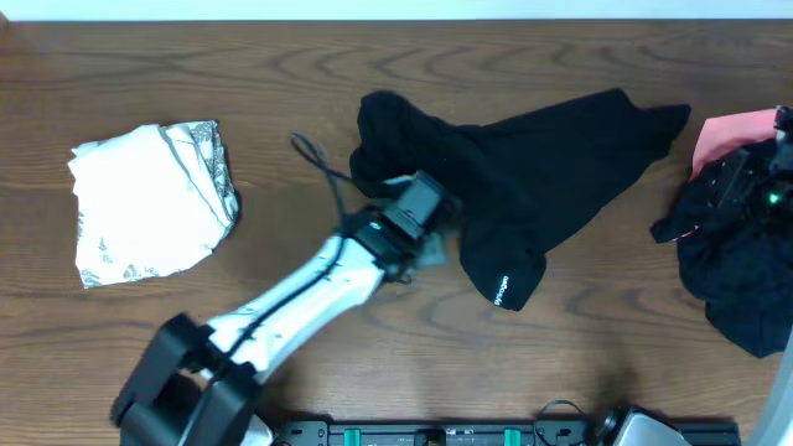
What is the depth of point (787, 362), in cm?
43.5
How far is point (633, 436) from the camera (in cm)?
65.3
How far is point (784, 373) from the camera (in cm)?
43.1
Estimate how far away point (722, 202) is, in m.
0.594
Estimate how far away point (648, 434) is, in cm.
62.5
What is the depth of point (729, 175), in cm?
58.7
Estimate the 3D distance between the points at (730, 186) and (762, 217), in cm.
4.5
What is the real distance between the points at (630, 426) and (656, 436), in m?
0.066
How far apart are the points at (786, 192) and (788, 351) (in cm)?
18.0
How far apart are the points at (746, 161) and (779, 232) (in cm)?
8.1
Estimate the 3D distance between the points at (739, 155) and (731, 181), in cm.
2.8
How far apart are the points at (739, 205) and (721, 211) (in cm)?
1.9
